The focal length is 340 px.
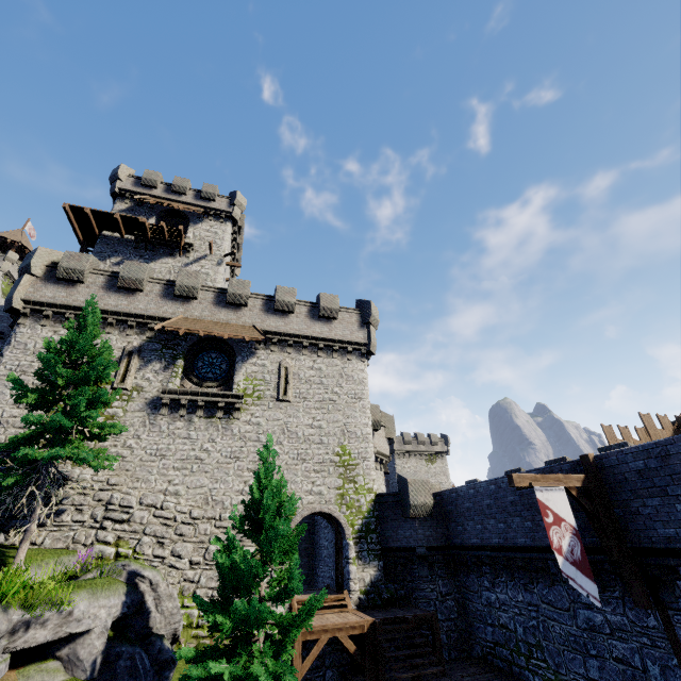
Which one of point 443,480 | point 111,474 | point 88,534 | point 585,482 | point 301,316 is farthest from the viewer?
point 443,480

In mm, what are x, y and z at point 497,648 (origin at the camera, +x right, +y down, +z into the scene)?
(6630, 13012, 14383)

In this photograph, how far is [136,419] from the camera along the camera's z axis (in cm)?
1716

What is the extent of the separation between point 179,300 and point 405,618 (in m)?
19.8

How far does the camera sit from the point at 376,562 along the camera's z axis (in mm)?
17219

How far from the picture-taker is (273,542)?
9.12m

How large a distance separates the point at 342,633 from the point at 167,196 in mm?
34501

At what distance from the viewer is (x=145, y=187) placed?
31047 millimetres

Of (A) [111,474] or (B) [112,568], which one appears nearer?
(B) [112,568]

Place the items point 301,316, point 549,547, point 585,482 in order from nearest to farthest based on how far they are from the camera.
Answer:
point 585,482
point 549,547
point 301,316

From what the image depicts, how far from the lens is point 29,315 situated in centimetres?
1805

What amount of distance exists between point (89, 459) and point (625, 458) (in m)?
17.1

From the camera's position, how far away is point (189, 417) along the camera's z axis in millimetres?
17953

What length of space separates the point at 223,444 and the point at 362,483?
7816mm

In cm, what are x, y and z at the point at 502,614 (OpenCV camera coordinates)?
(683, 1154, 1434)

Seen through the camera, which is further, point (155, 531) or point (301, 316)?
point (301, 316)

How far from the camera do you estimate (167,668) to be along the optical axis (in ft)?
32.8

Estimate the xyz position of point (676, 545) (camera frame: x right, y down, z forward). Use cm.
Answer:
(867, 529, 879)

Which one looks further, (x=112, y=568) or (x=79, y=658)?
(x=112, y=568)

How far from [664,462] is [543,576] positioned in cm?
651

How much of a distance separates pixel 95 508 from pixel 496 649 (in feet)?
59.4

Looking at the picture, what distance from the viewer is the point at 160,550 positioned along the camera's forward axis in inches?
567

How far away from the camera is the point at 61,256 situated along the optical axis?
20031 millimetres
